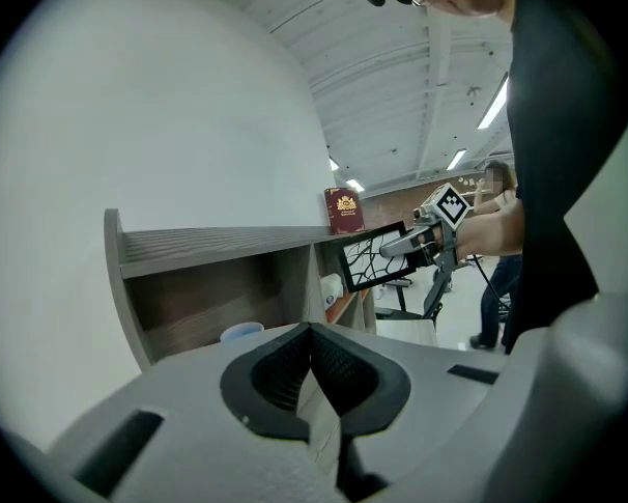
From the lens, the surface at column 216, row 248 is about 26.0 cm away.
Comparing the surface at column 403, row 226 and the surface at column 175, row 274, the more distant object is the surface at column 403, row 226.
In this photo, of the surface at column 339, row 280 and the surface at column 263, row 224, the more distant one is the surface at column 339, row 280.
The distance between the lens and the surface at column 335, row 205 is 69.6 cm.
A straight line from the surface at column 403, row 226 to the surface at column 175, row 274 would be 43.8 cm long.
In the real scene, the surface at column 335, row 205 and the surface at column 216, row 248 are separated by 55.7 cm, point to point.
